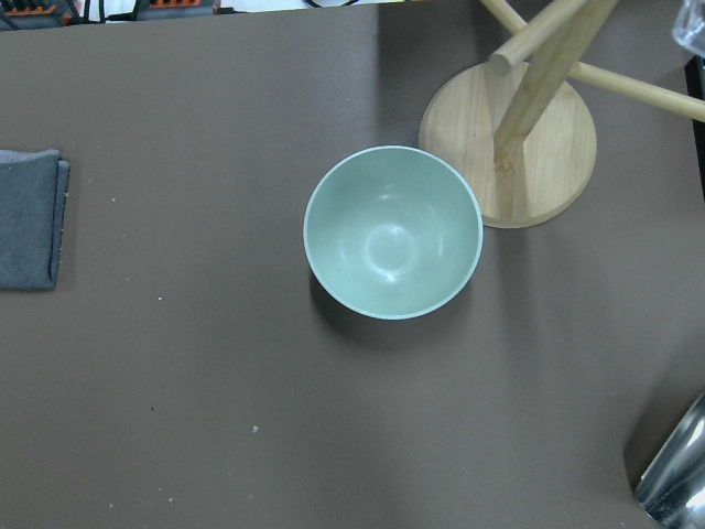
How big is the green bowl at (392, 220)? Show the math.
Real size ≈ 13.4 cm
Edge pixels: (303, 232), (481, 232)
Apparent size = 481 - 303 = 178 px
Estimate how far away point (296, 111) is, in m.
0.47
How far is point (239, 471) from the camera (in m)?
0.41
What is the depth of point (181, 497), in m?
0.41
